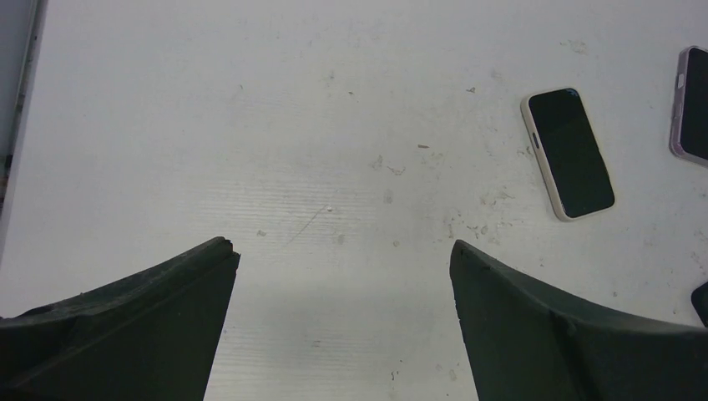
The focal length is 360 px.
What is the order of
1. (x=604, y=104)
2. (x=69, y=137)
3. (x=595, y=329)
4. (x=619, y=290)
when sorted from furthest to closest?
1. (x=604, y=104)
2. (x=619, y=290)
3. (x=69, y=137)
4. (x=595, y=329)

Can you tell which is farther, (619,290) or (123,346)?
(619,290)

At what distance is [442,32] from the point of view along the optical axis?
419 mm

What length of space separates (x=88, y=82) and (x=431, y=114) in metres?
0.355

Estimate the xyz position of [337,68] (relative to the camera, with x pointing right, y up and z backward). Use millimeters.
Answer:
(-16, 148, -394)

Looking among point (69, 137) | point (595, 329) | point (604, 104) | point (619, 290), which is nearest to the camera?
point (595, 329)

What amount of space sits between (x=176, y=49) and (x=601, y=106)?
0.492 metres

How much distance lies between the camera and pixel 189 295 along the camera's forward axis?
0.109 metres

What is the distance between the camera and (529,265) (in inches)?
15.48

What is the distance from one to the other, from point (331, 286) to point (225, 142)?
18.1 cm

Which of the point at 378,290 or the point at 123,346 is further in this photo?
the point at 378,290

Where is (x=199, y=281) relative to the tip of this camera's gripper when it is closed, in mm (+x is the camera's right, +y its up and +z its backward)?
(-44, -8, 33)

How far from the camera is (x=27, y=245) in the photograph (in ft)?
1.076

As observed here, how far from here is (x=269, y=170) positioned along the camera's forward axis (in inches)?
14.49

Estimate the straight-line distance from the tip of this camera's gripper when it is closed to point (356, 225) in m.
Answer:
0.223

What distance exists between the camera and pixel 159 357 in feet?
0.304

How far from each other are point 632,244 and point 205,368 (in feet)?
1.563

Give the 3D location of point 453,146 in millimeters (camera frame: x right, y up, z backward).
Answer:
(113, 65, -400)

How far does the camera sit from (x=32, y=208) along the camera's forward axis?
333mm

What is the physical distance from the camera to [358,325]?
35.9cm

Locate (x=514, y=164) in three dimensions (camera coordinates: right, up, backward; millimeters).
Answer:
(184, 45, -408)

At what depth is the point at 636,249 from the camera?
41.5 cm

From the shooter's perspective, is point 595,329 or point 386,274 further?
point 386,274

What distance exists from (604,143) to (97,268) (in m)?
0.564

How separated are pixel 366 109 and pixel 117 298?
13.40 inches

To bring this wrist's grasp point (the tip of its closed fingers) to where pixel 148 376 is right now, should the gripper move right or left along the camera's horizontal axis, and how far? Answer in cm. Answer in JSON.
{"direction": "left", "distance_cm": 4.5}

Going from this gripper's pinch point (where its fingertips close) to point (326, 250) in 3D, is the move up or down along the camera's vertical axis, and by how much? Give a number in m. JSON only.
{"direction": "down", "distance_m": 0.029}
